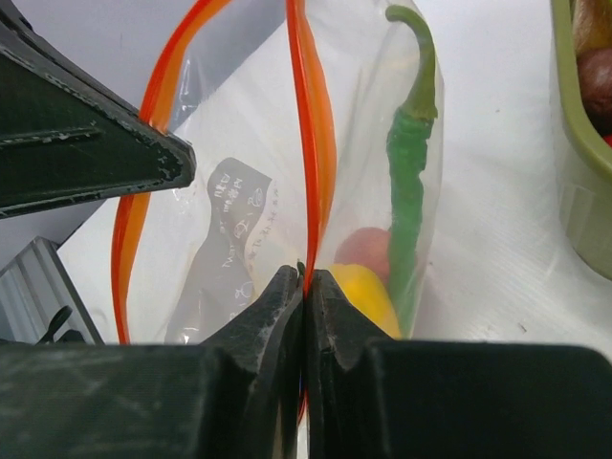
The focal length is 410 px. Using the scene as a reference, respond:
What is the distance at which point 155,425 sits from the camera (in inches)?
1.19

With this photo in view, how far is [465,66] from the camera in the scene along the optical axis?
0.456 meters

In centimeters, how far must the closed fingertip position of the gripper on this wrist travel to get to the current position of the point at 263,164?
36.0

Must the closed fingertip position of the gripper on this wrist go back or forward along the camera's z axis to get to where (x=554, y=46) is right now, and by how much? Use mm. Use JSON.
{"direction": "forward", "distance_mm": 88}

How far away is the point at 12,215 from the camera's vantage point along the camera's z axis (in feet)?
0.481

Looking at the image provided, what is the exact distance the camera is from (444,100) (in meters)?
0.446

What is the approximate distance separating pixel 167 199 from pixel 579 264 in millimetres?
455

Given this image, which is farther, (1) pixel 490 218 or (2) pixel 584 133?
(1) pixel 490 218

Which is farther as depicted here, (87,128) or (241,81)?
(241,81)

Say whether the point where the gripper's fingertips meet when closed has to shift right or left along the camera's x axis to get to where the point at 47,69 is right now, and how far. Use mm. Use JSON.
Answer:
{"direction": "left", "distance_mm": 86}

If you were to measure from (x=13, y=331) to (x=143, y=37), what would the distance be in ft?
1.367

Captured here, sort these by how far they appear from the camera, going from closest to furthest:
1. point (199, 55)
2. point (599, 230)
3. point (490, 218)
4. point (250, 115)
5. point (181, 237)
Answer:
1. point (599, 230)
2. point (490, 218)
3. point (181, 237)
4. point (250, 115)
5. point (199, 55)

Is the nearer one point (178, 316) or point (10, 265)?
point (178, 316)

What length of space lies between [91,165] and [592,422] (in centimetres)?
16.1

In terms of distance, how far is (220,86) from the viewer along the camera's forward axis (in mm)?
607

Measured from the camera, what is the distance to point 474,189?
0.389m

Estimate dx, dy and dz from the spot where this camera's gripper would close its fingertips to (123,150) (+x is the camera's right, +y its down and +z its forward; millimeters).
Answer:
(-67, -47, 3)

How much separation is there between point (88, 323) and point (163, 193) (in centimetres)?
18.2

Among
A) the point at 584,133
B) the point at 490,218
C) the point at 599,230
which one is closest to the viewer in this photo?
the point at 584,133

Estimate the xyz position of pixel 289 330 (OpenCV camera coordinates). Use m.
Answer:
(-0.004, 0.024, 0.098)

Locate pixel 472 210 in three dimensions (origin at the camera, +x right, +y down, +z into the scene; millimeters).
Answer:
(156, -17, 381)

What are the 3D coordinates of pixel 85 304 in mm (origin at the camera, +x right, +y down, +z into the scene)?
(-272, 93, 510)

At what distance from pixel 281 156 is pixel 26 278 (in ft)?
1.297

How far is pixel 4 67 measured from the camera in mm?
134

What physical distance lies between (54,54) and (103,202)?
0.485 m

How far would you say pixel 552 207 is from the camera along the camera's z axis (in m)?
0.356

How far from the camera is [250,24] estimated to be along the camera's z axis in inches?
24.26
